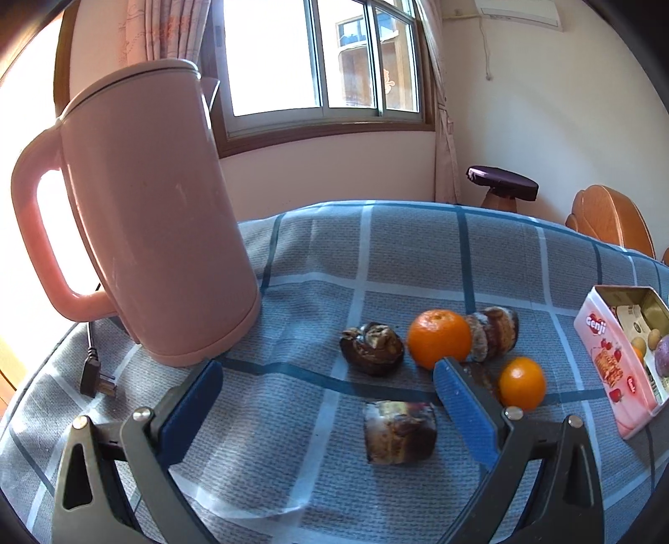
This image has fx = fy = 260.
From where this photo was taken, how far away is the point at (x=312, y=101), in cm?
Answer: 105.1 cm
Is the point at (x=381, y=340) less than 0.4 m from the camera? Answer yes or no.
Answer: yes
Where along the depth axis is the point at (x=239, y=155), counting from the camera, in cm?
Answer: 85.0 cm
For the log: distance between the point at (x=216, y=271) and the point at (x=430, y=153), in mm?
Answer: 2221 mm
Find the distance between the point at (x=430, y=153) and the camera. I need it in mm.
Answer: 1841 mm
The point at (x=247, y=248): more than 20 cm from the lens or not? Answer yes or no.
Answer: yes
